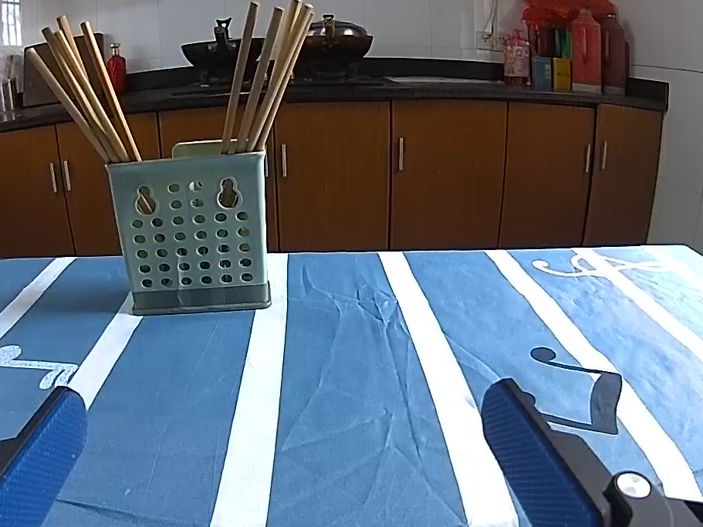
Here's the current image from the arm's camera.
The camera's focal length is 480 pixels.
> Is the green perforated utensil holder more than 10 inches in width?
no
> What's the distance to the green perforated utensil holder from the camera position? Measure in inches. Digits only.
15.4
